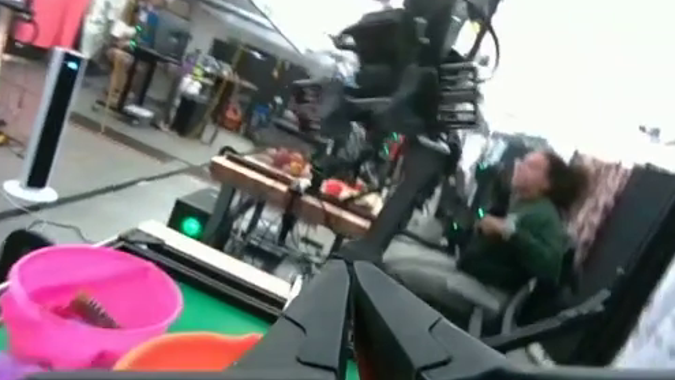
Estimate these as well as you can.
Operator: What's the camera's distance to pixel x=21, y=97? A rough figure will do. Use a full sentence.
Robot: Pixel x=21, y=97 is at a depth of 4.0 m.
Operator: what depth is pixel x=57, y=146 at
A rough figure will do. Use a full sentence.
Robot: The photo places pixel x=57, y=146 at a depth of 2.8 m.
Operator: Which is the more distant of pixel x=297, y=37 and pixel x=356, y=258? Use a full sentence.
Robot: Of pixel x=297, y=37 and pixel x=356, y=258, the more distant from the viewpoint is pixel x=297, y=37.
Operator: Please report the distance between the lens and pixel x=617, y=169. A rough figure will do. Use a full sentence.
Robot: Looking through the camera, pixel x=617, y=169 is about 3.7 m away.
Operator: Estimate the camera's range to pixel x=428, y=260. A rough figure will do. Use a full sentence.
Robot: In this image, the depth of pixel x=428, y=260 is roughly 2.1 m.
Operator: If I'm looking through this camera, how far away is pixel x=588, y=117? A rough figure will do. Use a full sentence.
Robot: Pixel x=588, y=117 appears at a camera distance of 4.3 m.
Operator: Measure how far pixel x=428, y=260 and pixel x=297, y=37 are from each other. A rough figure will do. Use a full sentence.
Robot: In the real scene, pixel x=428, y=260 and pixel x=297, y=37 are separated by 4.0 m, point to point.
